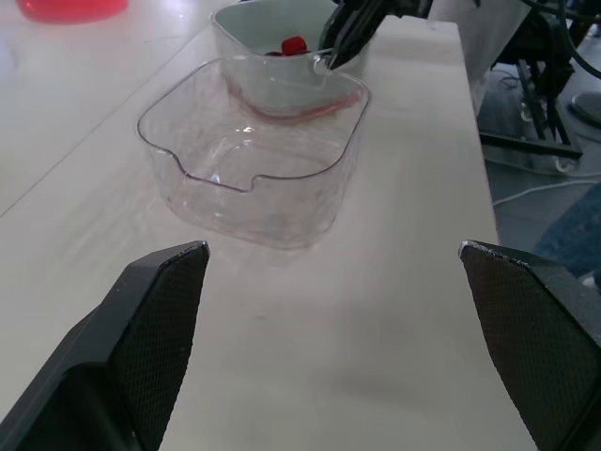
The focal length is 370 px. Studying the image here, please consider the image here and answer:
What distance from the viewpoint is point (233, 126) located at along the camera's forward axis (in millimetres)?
369

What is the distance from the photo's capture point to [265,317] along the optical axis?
0.240 metres

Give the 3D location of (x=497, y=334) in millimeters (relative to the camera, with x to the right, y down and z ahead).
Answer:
(44, 24, 84)

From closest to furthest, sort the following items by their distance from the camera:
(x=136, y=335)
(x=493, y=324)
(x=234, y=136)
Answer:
1. (x=136, y=335)
2. (x=493, y=324)
3. (x=234, y=136)

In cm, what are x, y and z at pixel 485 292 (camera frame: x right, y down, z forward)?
(4.4, 1.6, 9.0)

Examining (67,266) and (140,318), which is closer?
(140,318)

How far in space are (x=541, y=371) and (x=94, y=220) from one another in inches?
12.30

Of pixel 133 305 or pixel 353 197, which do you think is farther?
pixel 353 197

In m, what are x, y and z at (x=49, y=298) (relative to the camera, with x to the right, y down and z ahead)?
(-0.170, 0.047, 0.246)

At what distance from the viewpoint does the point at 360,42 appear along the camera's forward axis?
0.340 meters

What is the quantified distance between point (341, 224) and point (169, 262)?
0.752ft

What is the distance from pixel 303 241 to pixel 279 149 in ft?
0.381

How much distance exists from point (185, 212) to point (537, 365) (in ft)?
0.899

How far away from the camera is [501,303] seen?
8.2 cm

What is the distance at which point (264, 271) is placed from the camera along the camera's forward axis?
0.266 meters

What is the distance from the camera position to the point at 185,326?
8.1 centimetres

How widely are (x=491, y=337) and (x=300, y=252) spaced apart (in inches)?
7.81

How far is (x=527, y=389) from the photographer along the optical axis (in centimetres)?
7.2

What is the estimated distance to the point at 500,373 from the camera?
82 millimetres

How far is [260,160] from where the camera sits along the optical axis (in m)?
0.349

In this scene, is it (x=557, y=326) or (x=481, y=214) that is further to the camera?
(x=481, y=214)

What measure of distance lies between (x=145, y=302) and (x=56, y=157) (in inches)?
14.16

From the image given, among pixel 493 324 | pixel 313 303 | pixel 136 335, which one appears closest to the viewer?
pixel 136 335
